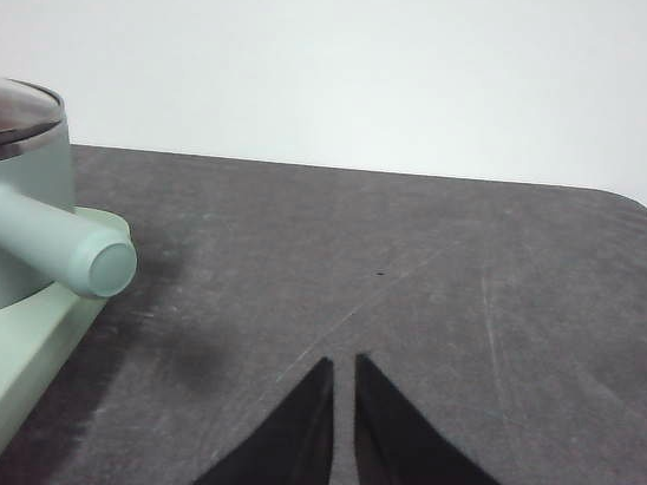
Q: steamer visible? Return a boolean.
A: True
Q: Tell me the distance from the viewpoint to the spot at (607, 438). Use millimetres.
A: About 311 mm
